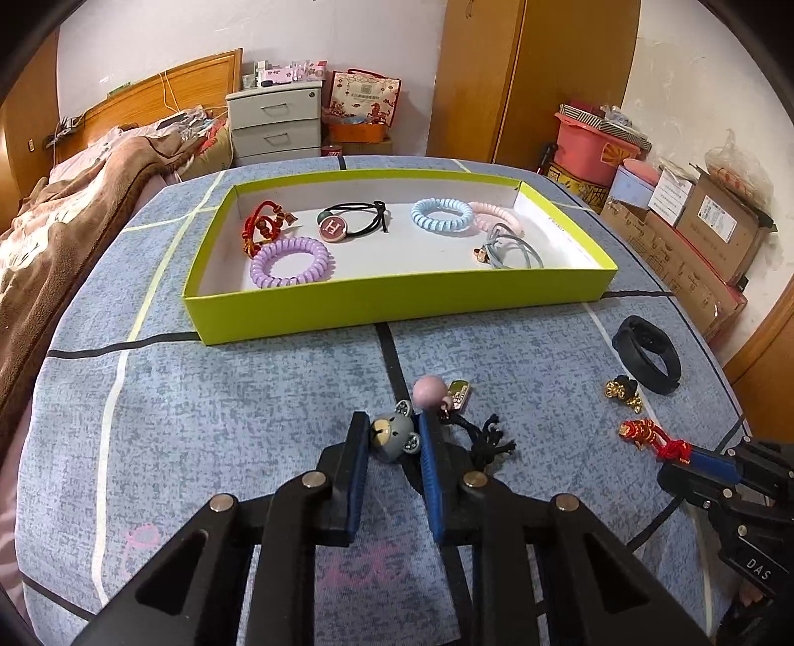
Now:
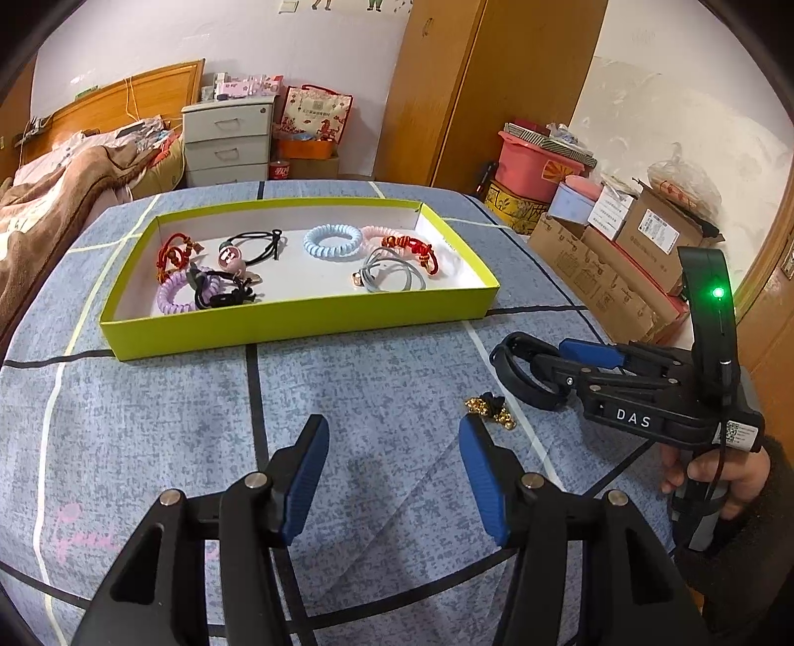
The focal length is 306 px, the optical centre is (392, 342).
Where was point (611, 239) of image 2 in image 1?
[672, 225]
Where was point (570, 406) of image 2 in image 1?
[679, 391]
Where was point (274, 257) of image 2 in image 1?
[383, 229]
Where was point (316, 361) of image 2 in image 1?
[462, 342]
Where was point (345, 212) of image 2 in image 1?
[444, 187]
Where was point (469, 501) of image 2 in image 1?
[616, 486]
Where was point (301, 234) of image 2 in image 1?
[404, 207]
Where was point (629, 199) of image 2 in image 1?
[688, 185]
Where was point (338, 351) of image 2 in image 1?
[482, 331]
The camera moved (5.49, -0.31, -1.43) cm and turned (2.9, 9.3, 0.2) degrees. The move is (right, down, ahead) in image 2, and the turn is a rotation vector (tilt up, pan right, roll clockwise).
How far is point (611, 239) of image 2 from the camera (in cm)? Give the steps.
In image 1: (672, 225)
Lens distortion: too large to triangulate
Depth ≈ 70.5 cm
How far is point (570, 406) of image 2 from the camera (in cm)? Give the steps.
In image 1: (679, 391)
Lens distortion: too large to triangulate
Depth ≈ 19.5 cm
